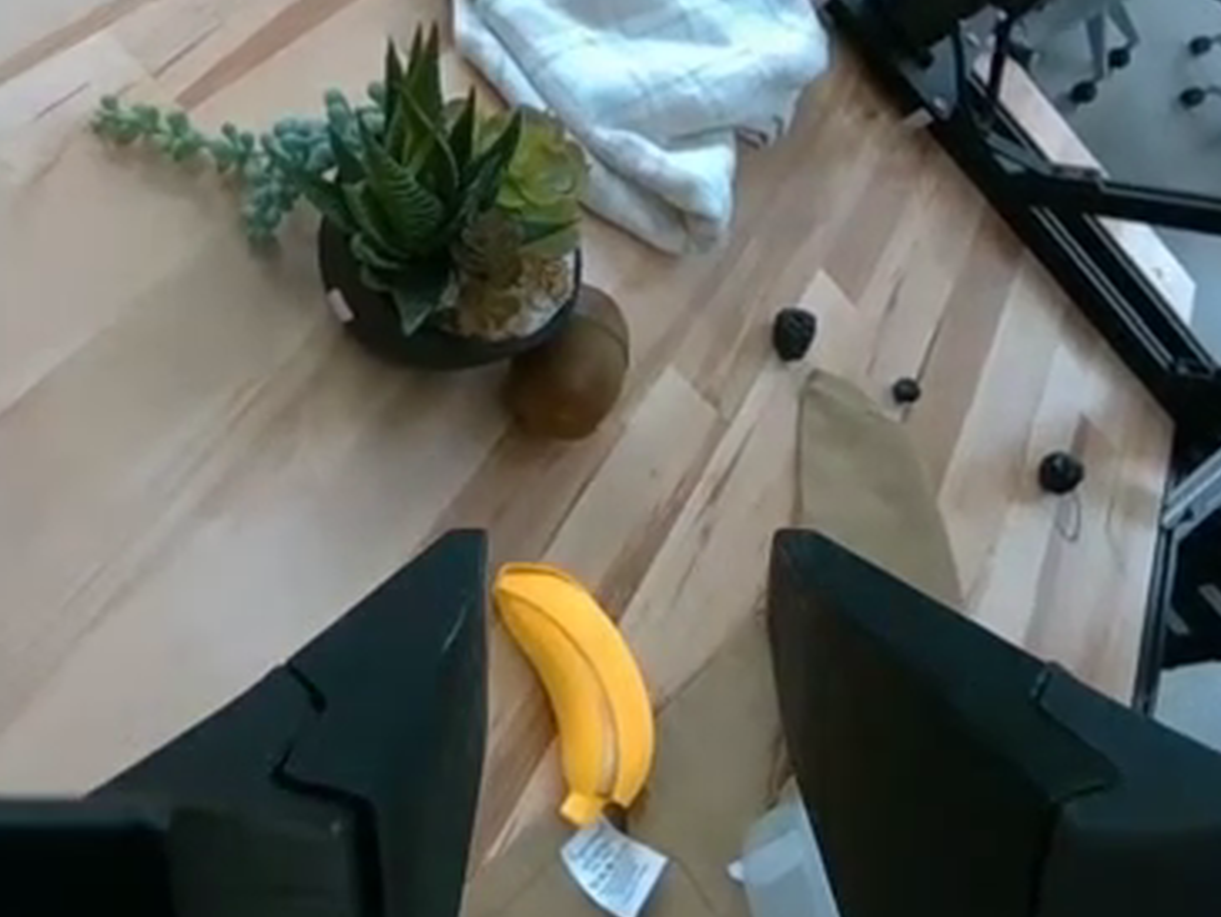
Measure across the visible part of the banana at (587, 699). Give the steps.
Physical size ~ 9.0 cm
Edges: (547, 567), (620, 804)
Apparent size = sqrt((620 - 547)**2 + (804 - 567)**2) = 248 px
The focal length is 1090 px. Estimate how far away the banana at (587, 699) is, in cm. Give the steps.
Distance from the camera = focal length * physical size / apparent size = 1090 * 9.0 / 248 = 39.6 cm
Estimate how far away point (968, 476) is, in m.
0.637
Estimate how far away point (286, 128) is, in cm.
39.0
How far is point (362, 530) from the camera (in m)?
0.401
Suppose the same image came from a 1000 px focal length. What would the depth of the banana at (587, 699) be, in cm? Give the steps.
Distance from the camera = focal length * physical size / apparent size = 1000 * 9.0 / 248 = 36.3 cm
